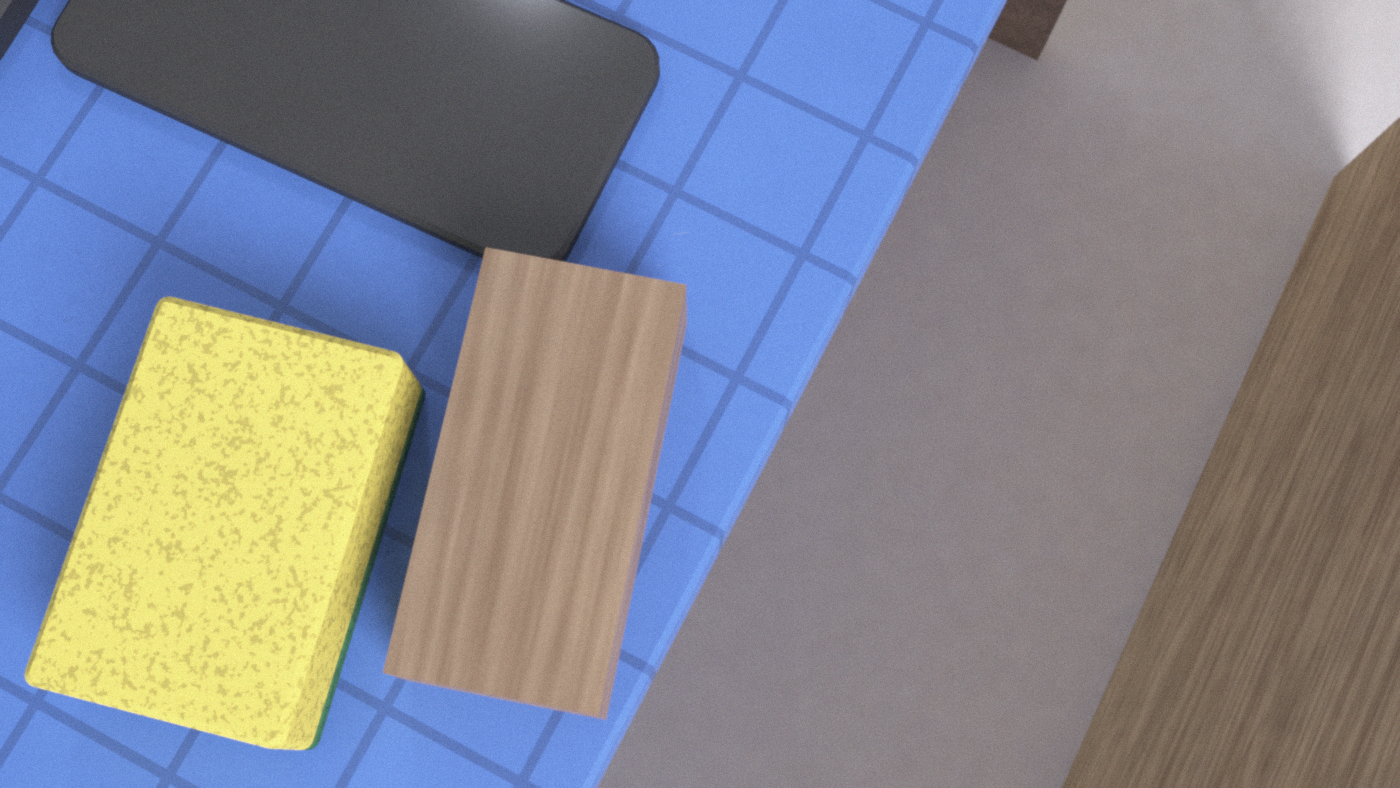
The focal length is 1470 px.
The object referred to as the block located at x=541, y=485 is roughly eleven centimetres long.
Measured across, the block located at x=541, y=485 comes to five centimetres.
Along the camera's viewing axis, the phone is forty centimetres out.
In camera coordinates, the sponge located at x=231, y=527 has a depth of thirty-five centimetres.
